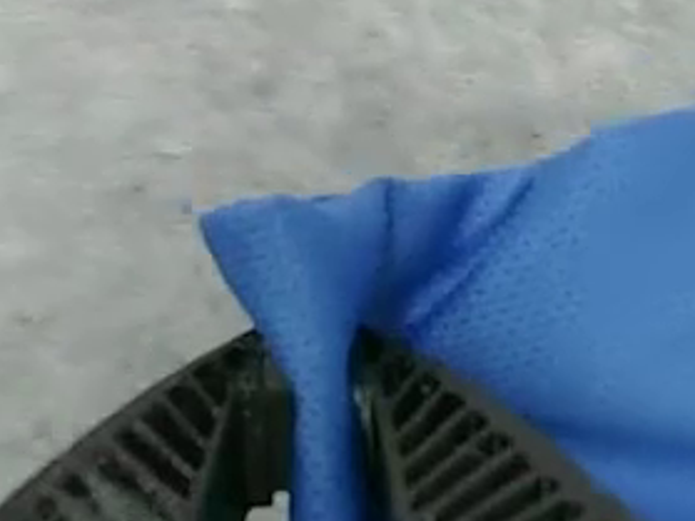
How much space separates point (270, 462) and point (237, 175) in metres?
0.15

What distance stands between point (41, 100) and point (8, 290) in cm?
4.7

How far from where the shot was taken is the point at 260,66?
0.926 ft

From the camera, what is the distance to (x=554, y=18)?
33.2cm

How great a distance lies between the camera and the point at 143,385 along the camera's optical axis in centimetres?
23.7

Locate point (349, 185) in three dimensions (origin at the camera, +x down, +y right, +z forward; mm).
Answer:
(-18, 1, 277)

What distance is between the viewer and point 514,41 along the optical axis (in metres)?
0.32

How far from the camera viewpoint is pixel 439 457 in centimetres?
10.8

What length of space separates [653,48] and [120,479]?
0.922 ft

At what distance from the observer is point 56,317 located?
23.6cm

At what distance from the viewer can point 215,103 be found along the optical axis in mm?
272

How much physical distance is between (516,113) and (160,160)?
104 mm

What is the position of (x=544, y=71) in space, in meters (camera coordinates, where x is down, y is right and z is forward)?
(-0.055, 0.057, 0.321)

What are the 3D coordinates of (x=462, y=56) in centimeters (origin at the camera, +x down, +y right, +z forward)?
(-5.7, 3.2, 31.1)

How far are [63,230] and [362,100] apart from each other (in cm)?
8.7

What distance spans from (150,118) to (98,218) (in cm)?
3.0

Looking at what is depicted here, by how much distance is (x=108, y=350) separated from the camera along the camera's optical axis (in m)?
0.24

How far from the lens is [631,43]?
340mm
